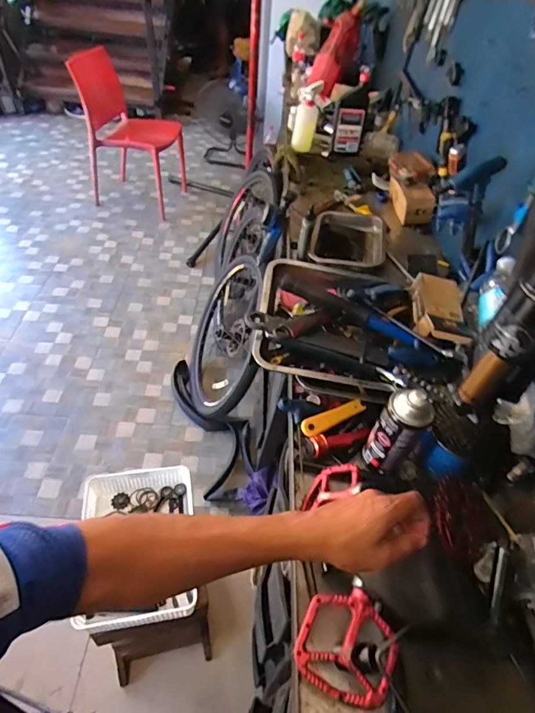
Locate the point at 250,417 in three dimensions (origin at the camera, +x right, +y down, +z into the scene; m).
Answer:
(-0.072, 0.257, 1.813)

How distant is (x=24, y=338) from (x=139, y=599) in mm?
1889

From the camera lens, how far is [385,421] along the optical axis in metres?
0.632

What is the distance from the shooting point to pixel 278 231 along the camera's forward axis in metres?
1.267

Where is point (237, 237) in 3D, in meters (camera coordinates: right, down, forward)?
(-0.149, -0.593, 2.156)

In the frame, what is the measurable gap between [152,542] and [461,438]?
46.6 cm

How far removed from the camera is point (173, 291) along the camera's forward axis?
7.591 feet

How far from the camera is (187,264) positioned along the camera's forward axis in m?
2.484

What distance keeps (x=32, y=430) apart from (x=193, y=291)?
105.6 centimetres

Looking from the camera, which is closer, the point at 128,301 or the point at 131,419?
the point at 131,419

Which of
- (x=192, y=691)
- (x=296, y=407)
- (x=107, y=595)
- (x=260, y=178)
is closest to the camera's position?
(x=107, y=595)

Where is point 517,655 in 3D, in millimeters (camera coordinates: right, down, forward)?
(312, 373, 537)

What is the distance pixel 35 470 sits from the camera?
1.576m

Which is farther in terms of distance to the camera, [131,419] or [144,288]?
[144,288]

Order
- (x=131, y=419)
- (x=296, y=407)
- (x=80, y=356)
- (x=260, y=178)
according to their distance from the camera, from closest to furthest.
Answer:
(x=296, y=407), (x=131, y=419), (x=80, y=356), (x=260, y=178)

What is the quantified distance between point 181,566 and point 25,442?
4.907 feet

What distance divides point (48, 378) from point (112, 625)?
4.101 feet

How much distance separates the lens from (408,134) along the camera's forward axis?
1445 mm

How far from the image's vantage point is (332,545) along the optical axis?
426 mm

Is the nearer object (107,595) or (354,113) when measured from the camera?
(107,595)

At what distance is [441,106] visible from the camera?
3.820 feet

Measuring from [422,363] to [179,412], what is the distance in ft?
4.058

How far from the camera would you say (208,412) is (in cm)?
160.8
